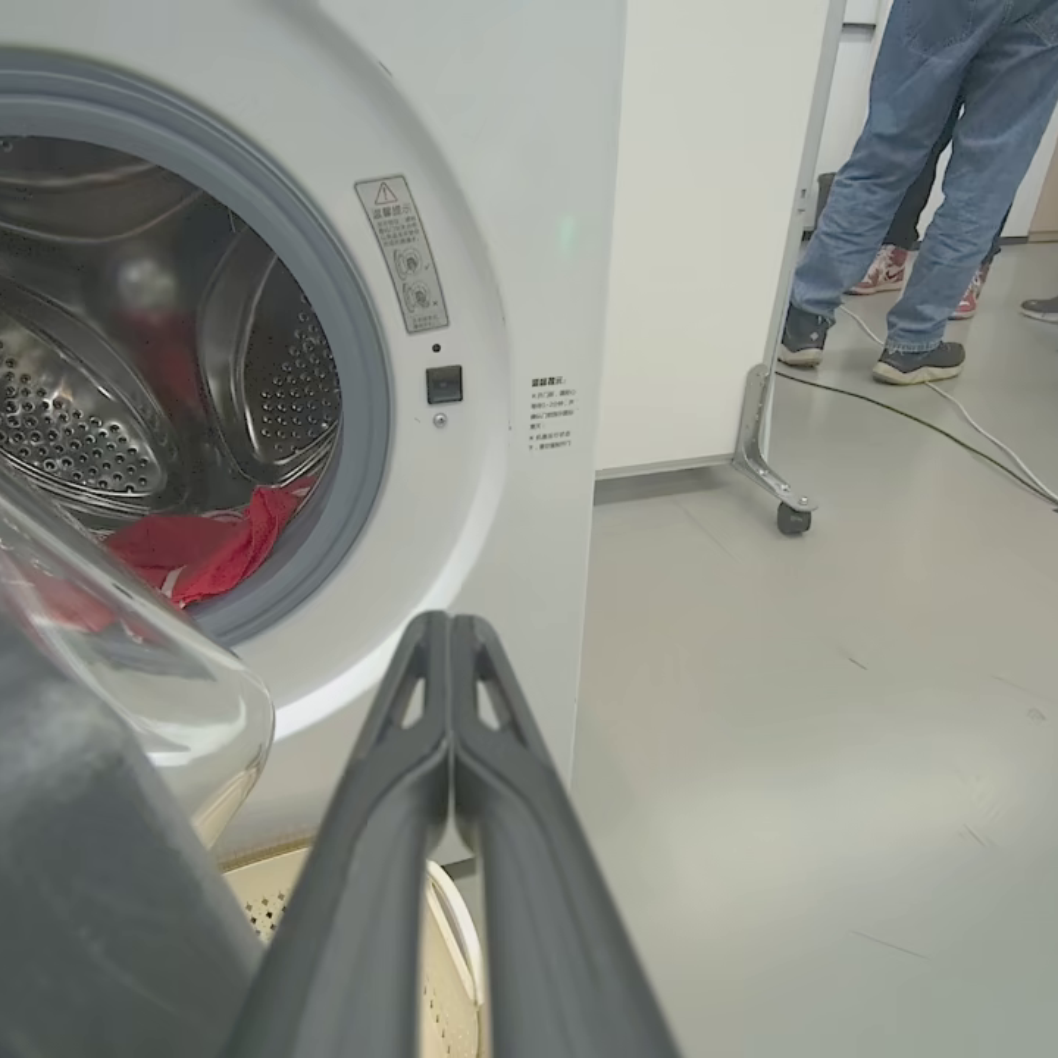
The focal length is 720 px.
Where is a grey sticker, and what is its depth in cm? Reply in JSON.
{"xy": [404, 253], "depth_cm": 36.3}
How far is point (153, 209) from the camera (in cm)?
58.6
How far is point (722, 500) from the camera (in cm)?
124.3
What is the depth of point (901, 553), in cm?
109.5
